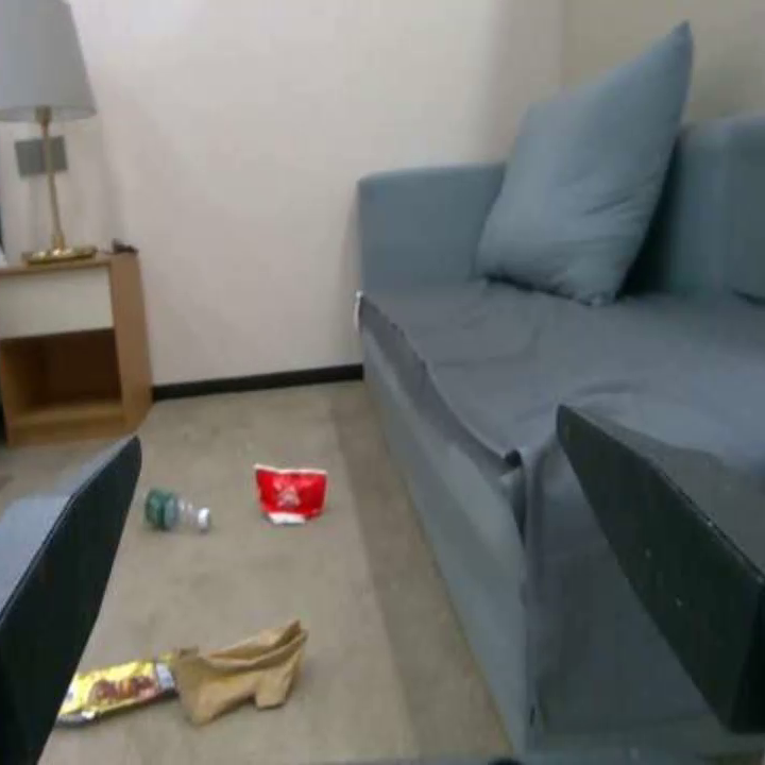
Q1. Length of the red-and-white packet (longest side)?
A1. 5.7 in

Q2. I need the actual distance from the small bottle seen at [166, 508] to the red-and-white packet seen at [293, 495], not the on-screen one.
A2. 11.0 in

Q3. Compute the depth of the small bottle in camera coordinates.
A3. 45.1 in

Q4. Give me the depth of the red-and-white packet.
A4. 45.5 in

